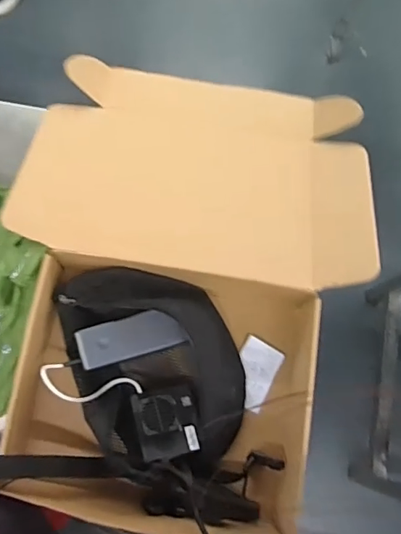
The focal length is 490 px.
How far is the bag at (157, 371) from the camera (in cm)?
57.9
